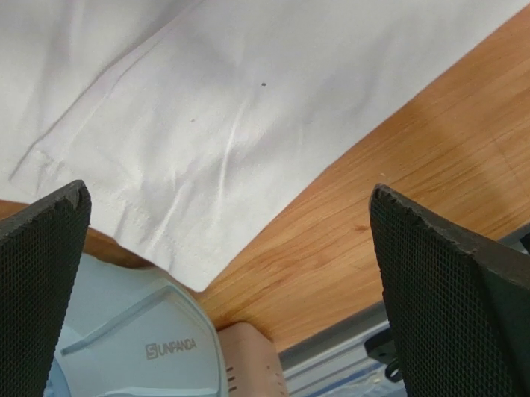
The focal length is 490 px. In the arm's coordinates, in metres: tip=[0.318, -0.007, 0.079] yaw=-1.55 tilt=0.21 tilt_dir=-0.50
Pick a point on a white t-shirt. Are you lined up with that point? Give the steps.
White t-shirt: at (194, 28)
Spot straight below the gripper: (211, 73)
Offset right in the image ≈ -0.007 m
Offset up in the image ≈ 0.021 m
Image right, in the arm's axes = (cos(yaw), sin(yaw)) = (cos(-1.55), sin(-1.55)) = (0.021, -1.000)
Image up, in the arm's axes = (-sin(yaw), cos(yaw)) = (1.000, 0.021)
Move = offset right × image right + offset up × image up = -0.007 × (0.021, -1.000) + 0.021 × (1.000, 0.021) = (0.021, 0.007) m
New position = tip + move = (0.318, -0.007) + (0.021, 0.007) = (0.339, 0.000) m
Distance to move = √(0.021² + 0.007²) = 0.022 m
Lined up (within 0.02 m)? 0.022 ≥ 0.02, so no
